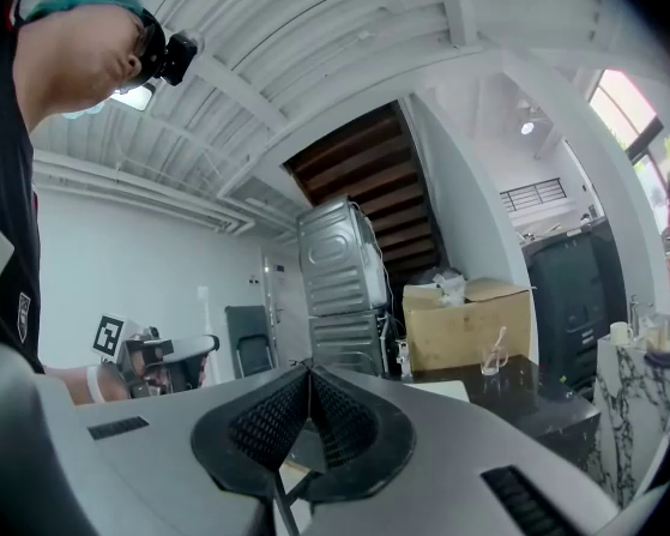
Input: Of the two, the point at (462,297) and the point at (171,258), which one is farther back? Reply in plain English.
Output: Looking at the point at (462,297) and the point at (171,258), the one further back is the point at (171,258).
Input: Is the point at (245,362) out past 3 m from the camera? Yes or no?
Output: No.
Input: how far away is the point at (216,137) from the camera in this shot
Reply in plain English.
Output: The z-distance from the camera to the point at (216,137) is 1.32 m.
Input: Any idea how far the point at (154,262) is from the point at (462,297)? Reply in plain English.
Output: The segment joining the point at (154,262) and the point at (462,297) has a length of 2.66 m.
Input: How far is the point at (432,140) from where the picture was taken? Reply in plain English.
Output: The point at (432,140) is at a depth of 1.34 m.
Input: camera to the point at (154,262) distance pls
Reply in plain English.
Output: The point at (154,262) is at a depth of 1.42 m.
